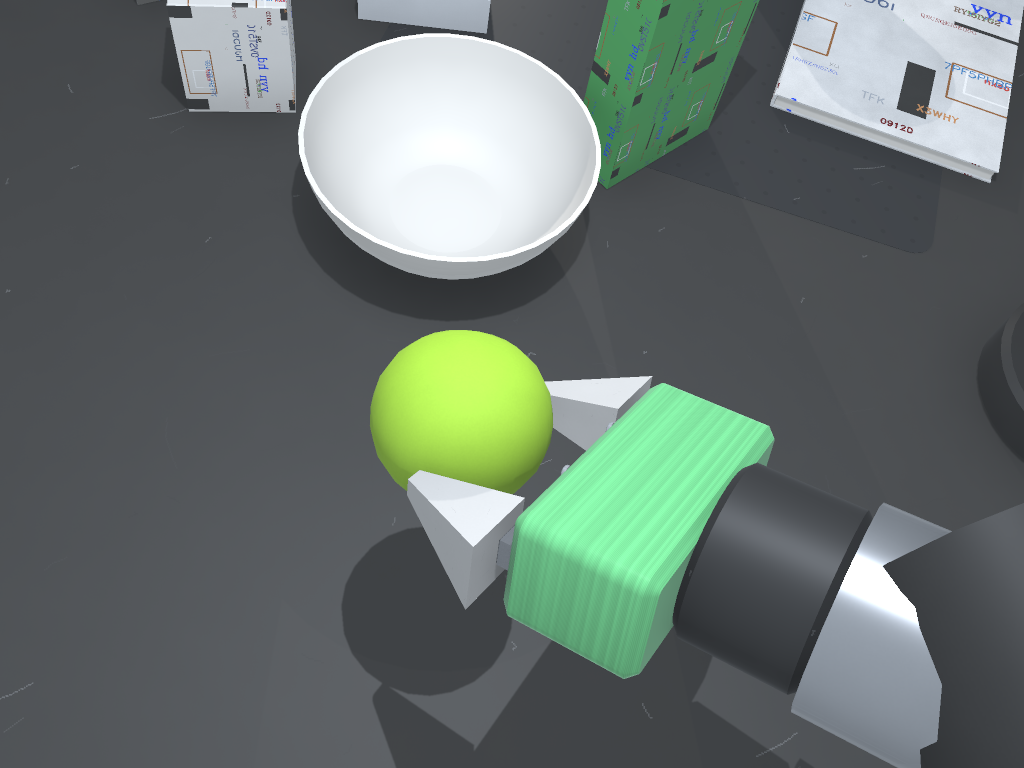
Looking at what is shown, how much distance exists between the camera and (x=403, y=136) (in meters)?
0.661

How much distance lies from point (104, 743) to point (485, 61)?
446mm

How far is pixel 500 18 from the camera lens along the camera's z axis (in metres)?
0.747

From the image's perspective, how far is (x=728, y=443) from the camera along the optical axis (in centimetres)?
36.9

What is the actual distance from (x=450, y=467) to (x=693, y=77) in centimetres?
37.9

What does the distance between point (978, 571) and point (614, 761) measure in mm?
261

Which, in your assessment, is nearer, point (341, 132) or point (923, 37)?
point (341, 132)

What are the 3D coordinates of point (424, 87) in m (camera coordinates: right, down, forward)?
(-0.056, -0.191, 0.656)

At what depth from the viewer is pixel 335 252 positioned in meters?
0.626

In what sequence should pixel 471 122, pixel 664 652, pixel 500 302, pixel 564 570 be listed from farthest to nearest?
1. pixel 471 122
2. pixel 500 302
3. pixel 664 652
4. pixel 564 570

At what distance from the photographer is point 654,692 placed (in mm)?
515

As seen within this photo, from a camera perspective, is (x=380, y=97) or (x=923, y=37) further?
(x=923, y=37)

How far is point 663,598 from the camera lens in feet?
1.028

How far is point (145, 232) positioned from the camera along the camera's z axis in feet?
2.023

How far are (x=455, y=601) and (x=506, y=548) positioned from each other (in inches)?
7.87

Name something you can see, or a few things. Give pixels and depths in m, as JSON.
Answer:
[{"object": "box", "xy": [235, 54], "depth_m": 0.630}]

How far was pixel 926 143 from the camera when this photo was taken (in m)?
0.718

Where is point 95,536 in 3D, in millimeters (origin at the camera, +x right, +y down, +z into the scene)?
(-213, 78, 520)
